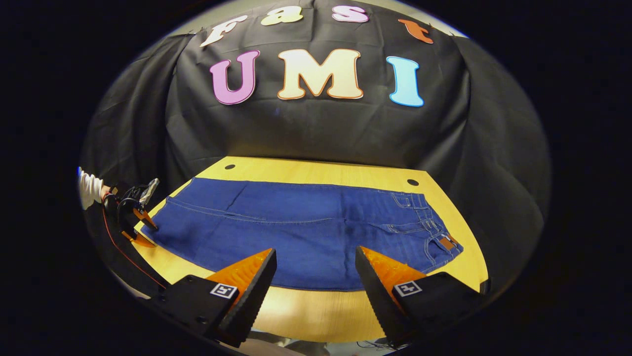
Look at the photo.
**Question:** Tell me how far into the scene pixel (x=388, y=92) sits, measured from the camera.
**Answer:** It's 53 cm away.

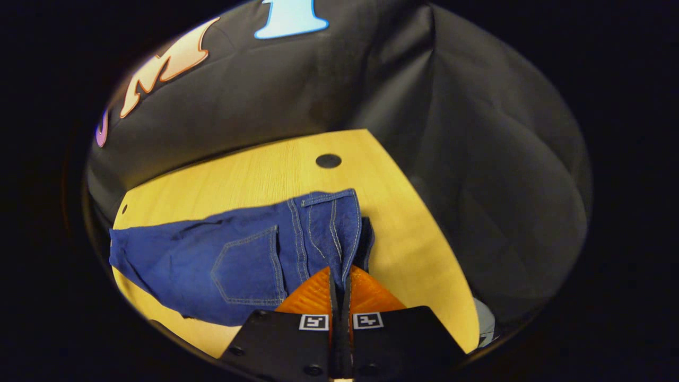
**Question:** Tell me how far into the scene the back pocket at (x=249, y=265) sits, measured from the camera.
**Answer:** It's 17 cm away.

